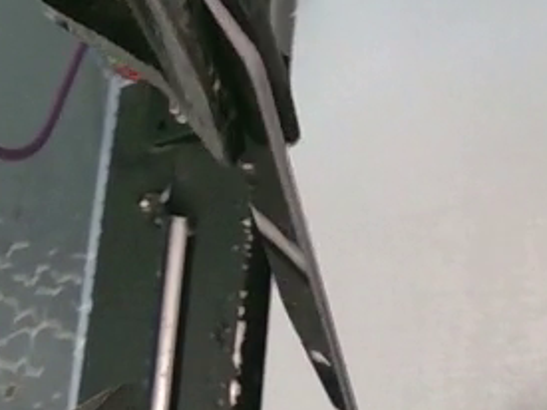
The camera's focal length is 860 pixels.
> Is the distance from the camera to point x=478, y=393 smaller than the distance from the camera to point x=347, y=126?
A) Yes B) No
A
> How much distance lies between point x=110, y=339 and point x=464, y=12, point to point?
A) 3.6 cm B) 13.1 cm C) 6.9 cm D) 24.7 cm
D
> In this picture, how far from the camera is point x=464, y=12?
A) 37.1 cm B) 18.0 cm
A
> What is the depth value of point x=440, y=233?
A) 34.5 cm B) 17.1 cm C) 69.9 cm
A
> please estimate depth for point x=386, y=196
A) 37.2 cm B) 22.5 cm
A
